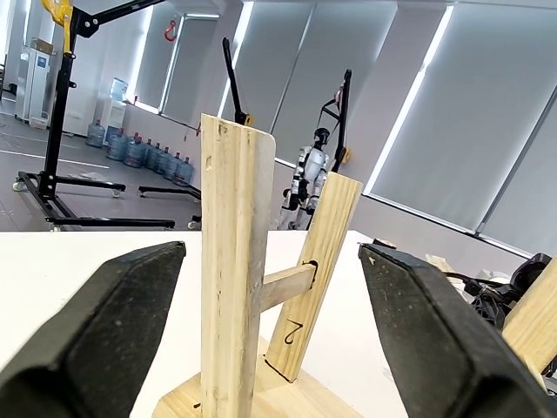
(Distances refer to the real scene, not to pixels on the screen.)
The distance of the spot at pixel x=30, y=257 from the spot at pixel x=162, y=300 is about 37.8 cm.
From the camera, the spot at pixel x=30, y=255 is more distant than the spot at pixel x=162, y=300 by 25.7 cm.
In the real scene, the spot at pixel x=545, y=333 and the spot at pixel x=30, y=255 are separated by 56.9 cm, point to point.
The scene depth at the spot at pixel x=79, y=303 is 5.6 cm.
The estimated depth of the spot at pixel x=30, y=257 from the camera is 33.6 cm.
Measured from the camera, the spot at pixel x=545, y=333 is 23.0 cm away.
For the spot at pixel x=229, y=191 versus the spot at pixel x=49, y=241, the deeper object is the spot at pixel x=49, y=241.
